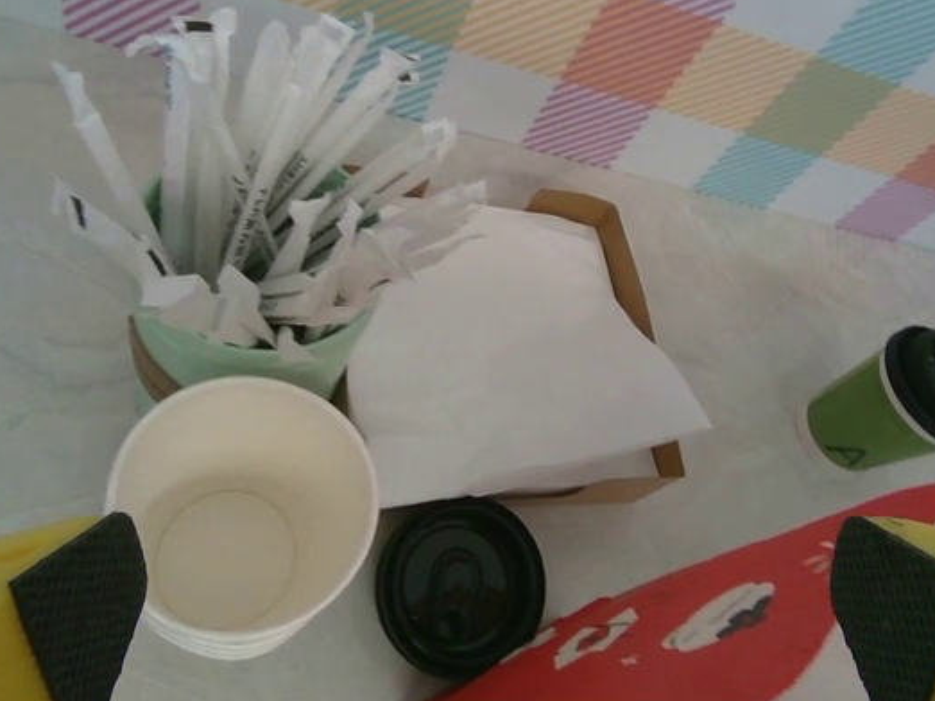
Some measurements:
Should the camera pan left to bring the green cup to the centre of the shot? yes
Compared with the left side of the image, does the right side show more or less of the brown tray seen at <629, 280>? more
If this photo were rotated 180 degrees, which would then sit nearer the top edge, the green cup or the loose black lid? the loose black lid
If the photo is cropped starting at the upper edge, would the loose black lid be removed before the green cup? no
